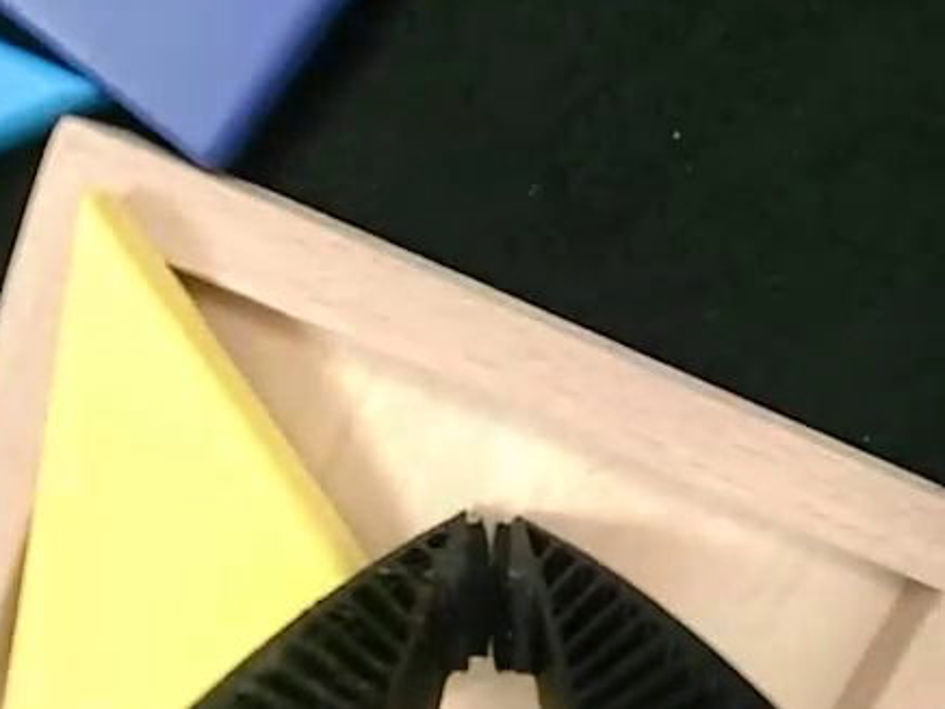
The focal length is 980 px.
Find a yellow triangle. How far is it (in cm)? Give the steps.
Location: (154, 495)
Endpoints: (31, 519), (356, 570)
Size in pixels = √((356 − 31)² + (570 − 519)²) = 329 px
True size ≈ 3.8 cm
Distance from the camera = focal length × true size ÷ size in pixels = 980 × 3.8 ÷ 329 = 11.3 cm
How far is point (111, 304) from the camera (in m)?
0.109
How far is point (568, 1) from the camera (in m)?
0.108
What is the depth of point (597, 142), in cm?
11.2
